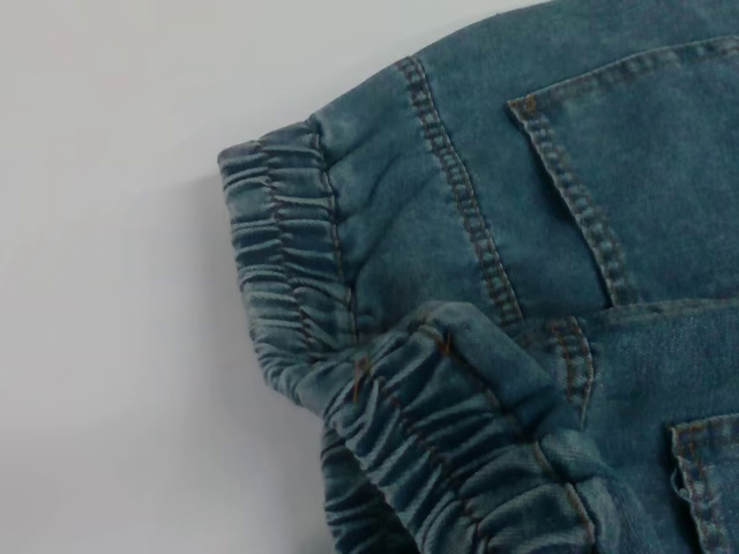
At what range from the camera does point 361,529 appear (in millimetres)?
236

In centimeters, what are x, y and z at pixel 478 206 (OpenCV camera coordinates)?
(4.4, -2.8, 26.7)

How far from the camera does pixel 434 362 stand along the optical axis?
22.8 cm

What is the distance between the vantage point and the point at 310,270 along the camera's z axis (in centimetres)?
25.9

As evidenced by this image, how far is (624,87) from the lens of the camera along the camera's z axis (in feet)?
0.943

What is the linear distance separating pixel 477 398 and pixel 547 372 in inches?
1.14

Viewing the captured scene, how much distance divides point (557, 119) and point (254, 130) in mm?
123

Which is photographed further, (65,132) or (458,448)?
(65,132)

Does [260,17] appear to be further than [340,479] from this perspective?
Yes

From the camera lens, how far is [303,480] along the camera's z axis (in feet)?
0.784

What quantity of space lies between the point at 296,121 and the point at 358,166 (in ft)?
0.137

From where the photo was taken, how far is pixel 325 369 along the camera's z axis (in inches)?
9.51

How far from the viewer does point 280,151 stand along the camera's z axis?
270 millimetres

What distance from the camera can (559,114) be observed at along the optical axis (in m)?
0.284

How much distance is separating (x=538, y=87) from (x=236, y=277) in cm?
14.5

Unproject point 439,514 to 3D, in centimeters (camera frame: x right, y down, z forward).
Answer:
(2.4, 7.3, 22.0)

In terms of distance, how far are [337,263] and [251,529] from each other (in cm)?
9.6

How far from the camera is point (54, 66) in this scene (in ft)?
1.019

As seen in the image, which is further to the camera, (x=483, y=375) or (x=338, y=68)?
(x=338, y=68)

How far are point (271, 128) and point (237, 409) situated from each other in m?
0.118

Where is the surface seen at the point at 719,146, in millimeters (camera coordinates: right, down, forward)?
(139, -52, 277)
